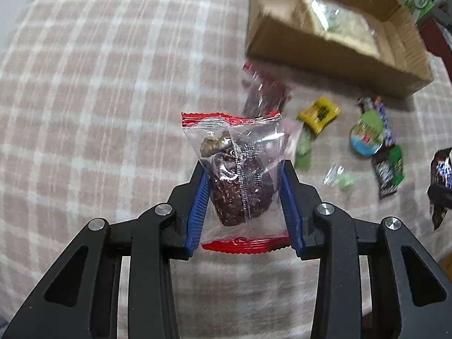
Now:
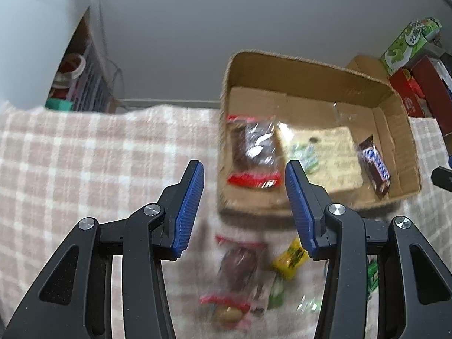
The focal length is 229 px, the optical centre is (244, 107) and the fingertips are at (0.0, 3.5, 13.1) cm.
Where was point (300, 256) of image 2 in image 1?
[325, 113]
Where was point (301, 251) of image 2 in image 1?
[325, 109]
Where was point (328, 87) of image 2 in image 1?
out of view
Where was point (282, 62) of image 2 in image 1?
out of view
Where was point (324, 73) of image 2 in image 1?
out of view
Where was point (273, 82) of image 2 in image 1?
out of view
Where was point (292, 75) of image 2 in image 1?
out of view
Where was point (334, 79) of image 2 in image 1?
out of view
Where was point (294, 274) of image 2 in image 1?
[321, 131]
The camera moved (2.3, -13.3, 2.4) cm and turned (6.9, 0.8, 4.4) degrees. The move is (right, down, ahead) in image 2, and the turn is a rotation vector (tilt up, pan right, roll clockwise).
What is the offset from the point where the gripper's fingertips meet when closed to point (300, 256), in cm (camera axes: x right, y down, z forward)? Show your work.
Match in image 1: (325, 113)
Lens distortion: too large to triangulate
Depth ≈ 20.1 cm
Right of the camera ≈ 5.9 cm
Down from the camera ≈ 15.9 cm
Offset = (right, down, depth) - fingertips = (5.9, 15.9, 20.1) - (0.0, 3.5, 13.1) = (5.9, 12.4, 7.0) cm
Between the fingers? no
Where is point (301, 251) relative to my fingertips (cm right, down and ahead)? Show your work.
Match in image 1: (325, 109)
Lens distortion: too large to triangulate
Depth ≈ 20.6 cm
Right of the camera ≈ 6.1 cm
Down from the camera ≈ 15.6 cm
Offset = (right, down, depth) - fingertips = (6.1, 15.6, 20.6) - (0.0, 3.5, 13.1) = (6.1, 12.1, 7.5) cm
Between the fingers? no
